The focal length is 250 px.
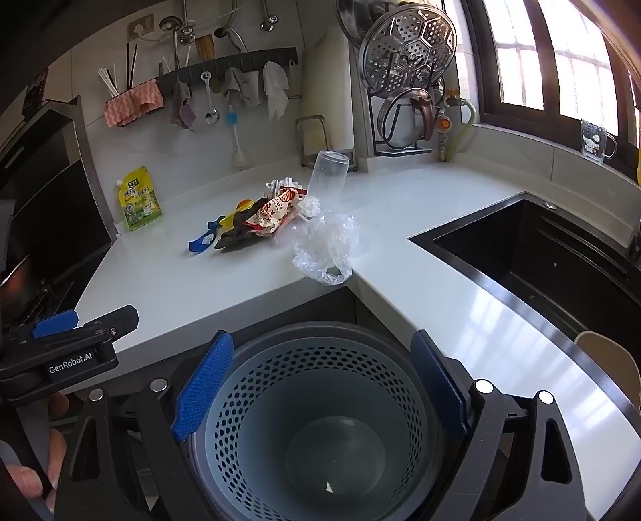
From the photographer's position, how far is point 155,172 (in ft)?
1.906

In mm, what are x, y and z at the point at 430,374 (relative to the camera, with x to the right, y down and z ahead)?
(43, 40, 86)

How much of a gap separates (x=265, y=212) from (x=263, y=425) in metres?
0.326

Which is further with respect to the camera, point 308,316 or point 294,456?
point 294,456

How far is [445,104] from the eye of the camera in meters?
0.536

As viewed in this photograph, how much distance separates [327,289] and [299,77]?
2.322 ft

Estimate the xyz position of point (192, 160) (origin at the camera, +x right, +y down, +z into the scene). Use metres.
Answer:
(-0.395, -0.345, 0.623)

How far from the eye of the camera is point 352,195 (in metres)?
0.474

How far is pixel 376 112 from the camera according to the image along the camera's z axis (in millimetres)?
521

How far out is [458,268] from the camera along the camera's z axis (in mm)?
246

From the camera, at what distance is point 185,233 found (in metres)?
0.456

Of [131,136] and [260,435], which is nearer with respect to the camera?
[260,435]

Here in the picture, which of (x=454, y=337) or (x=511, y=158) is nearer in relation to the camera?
(x=454, y=337)

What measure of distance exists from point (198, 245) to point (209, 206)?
0.892 ft

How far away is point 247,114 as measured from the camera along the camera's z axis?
2.030 feet

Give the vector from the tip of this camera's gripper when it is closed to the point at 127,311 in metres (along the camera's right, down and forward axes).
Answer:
(-0.138, -0.009, 0.003)

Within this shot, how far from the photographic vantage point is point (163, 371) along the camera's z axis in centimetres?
24.9

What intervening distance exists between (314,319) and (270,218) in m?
0.146

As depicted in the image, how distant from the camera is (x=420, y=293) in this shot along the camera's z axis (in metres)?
0.227

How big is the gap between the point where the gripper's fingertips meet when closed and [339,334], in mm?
170

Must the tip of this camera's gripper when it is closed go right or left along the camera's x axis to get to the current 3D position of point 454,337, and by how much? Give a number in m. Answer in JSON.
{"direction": "right", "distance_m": 0.109}

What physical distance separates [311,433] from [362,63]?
0.802m

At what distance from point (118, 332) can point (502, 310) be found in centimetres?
31.1

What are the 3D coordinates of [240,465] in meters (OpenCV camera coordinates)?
(-0.110, 0.257, 0.243)

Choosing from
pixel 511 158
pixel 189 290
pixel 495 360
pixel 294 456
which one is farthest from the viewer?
pixel 511 158

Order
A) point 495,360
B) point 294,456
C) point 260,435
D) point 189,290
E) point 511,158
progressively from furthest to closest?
point 511,158
point 294,456
point 260,435
point 189,290
point 495,360

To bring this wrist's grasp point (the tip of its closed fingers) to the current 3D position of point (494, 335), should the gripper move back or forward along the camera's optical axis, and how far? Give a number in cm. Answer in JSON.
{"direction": "forward", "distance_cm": 3.9}
